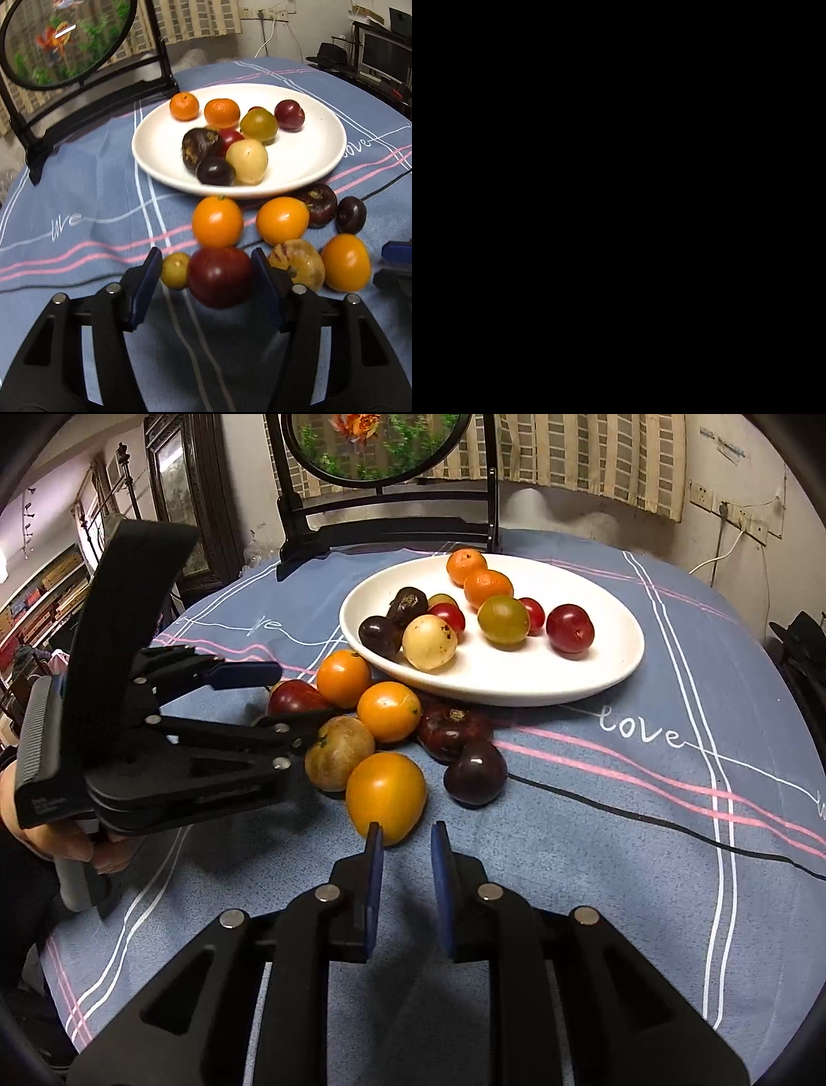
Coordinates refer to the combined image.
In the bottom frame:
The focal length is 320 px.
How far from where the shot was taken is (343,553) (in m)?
0.454

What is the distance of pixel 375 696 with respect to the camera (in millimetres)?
173

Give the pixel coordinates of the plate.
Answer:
(609,673)

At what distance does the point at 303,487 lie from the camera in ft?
2.779

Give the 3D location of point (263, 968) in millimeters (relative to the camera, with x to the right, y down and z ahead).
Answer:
(-39, 57, 63)

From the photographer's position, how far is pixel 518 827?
143 millimetres

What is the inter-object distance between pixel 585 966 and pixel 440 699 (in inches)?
6.32

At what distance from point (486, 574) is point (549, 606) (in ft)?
0.245

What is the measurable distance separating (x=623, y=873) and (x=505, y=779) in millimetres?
77

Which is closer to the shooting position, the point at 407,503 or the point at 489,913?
the point at 489,913

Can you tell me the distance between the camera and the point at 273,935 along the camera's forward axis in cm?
6.6

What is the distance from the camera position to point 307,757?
0.513ft

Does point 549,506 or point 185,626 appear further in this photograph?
point 549,506

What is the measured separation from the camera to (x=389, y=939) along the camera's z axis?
0.118 metres

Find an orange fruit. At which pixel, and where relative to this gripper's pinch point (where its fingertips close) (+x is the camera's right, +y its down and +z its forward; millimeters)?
[385, 792], offset (-11, -19, 4)

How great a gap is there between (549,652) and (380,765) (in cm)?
17.0

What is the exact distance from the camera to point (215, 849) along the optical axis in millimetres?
152

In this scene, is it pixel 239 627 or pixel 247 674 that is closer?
pixel 247 674

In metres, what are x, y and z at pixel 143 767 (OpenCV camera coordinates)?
(-0.090, 0.005, 0.080)
